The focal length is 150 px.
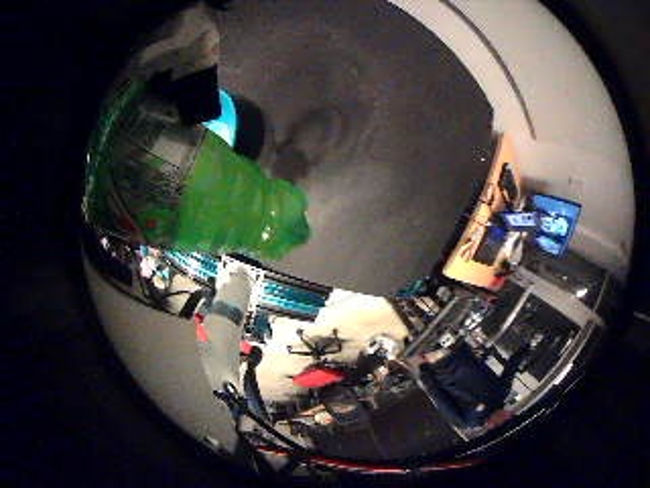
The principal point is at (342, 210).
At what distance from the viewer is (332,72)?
0.897ft

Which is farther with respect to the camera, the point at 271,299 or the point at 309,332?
the point at 309,332

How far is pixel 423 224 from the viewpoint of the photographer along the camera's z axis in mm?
425

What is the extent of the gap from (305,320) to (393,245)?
44.2cm

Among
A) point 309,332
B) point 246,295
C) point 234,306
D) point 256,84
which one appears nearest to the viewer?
point 256,84

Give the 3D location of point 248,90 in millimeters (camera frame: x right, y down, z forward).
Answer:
(-228, -251, 232)

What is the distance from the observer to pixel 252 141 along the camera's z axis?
10.27 inches

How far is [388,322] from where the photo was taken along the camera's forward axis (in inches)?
80.24

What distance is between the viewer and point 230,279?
1.115ft

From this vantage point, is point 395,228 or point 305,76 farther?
point 395,228

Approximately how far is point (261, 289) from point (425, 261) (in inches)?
21.40

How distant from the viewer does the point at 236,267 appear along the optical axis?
0.36 m

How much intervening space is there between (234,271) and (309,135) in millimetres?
442

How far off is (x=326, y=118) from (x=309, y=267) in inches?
13.35

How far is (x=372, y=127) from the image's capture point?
1.072 feet

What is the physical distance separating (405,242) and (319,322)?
1967 mm

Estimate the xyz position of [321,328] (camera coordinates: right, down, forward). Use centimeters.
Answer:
(-45.1, 162.6, 170.3)

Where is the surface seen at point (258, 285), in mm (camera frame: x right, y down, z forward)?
(-303, 246, 399)

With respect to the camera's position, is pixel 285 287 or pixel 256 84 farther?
pixel 285 287

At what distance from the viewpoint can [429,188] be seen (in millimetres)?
407

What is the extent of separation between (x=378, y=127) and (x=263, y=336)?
3.093 feet

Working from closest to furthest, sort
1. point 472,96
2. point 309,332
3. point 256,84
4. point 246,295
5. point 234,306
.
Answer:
1. point 256,84
2. point 234,306
3. point 246,295
4. point 472,96
5. point 309,332

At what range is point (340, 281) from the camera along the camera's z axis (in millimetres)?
380
